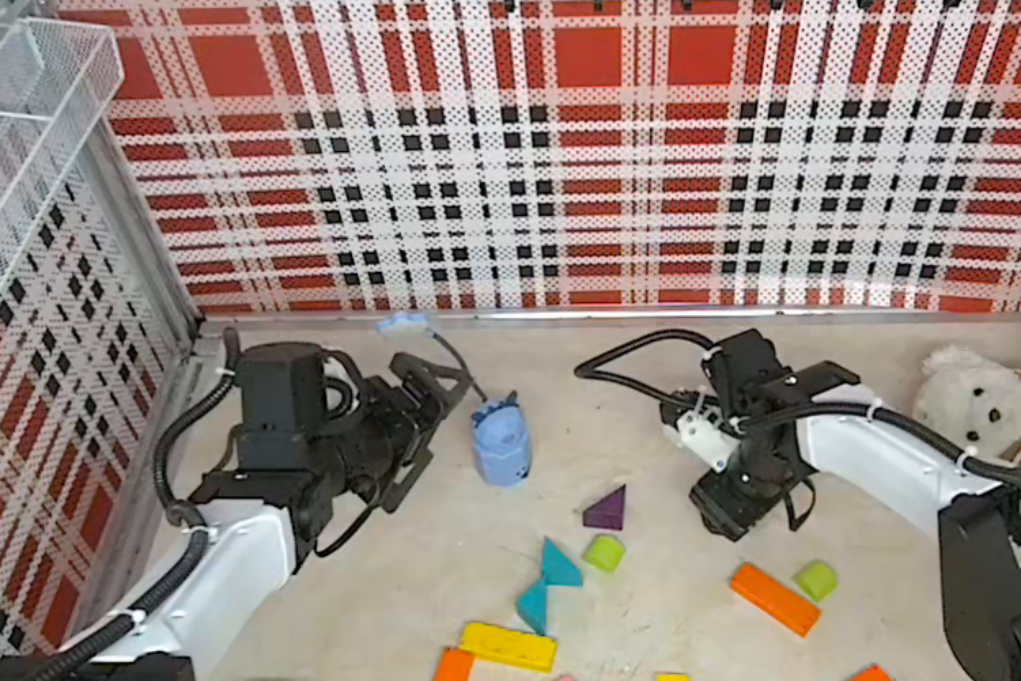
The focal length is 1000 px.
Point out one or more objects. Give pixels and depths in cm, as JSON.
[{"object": "yellow block", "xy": [526, 651], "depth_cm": 94.2}, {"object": "orange block", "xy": [452, 676], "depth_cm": 93.5}]
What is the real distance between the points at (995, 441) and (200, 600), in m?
0.795
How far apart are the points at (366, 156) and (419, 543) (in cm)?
43.0
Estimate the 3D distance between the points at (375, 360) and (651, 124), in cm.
44.0
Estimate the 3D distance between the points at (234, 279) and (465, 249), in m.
0.290
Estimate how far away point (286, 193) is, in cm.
113.8
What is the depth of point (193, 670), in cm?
48.0
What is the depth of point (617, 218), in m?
1.187
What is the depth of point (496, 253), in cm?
122.6
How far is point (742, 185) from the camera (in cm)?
114.9
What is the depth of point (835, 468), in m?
0.745
